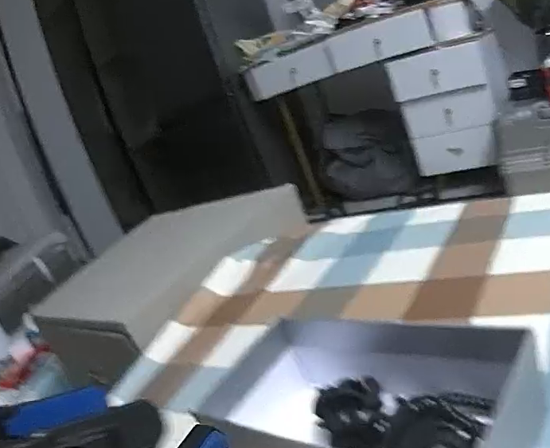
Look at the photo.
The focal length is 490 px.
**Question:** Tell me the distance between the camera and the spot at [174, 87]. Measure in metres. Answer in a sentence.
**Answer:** Looking through the camera, the spot at [174, 87] is about 2.25 m away.

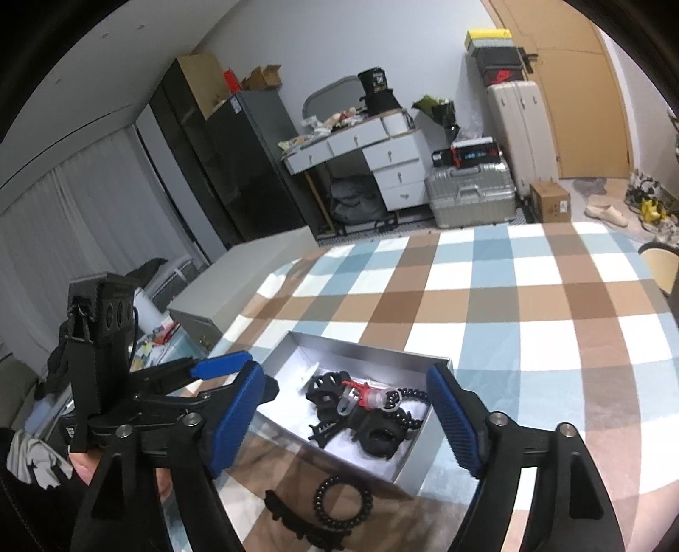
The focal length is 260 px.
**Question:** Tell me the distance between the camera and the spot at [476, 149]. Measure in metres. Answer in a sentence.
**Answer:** Looking through the camera, the spot at [476, 149] is about 1.01 m away.

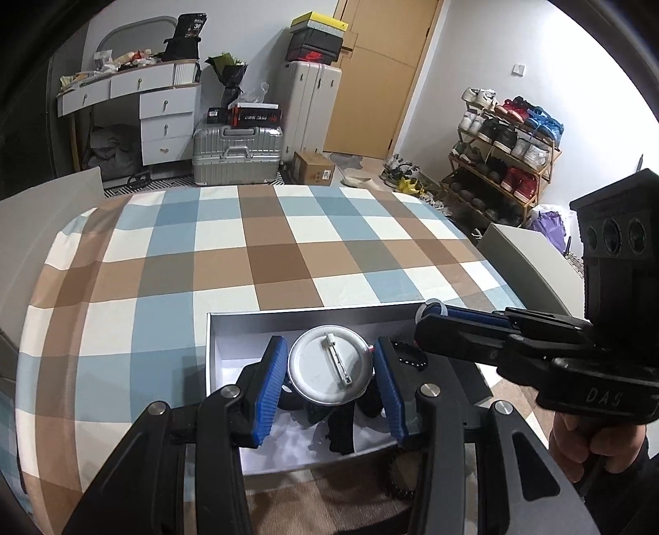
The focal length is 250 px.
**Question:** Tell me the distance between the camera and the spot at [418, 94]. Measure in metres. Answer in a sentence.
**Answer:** Looking through the camera, the spot at [418, 94] is about 1.77 m away.

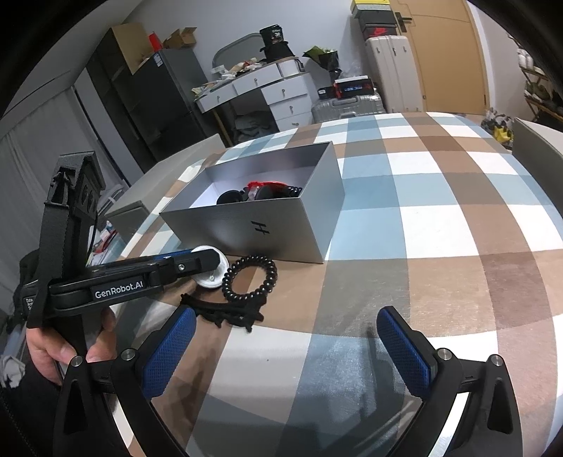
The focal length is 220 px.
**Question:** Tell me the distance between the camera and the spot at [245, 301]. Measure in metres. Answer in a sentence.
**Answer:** Looking through the camera, the spot at [245, 301] is about 0.16 m away.

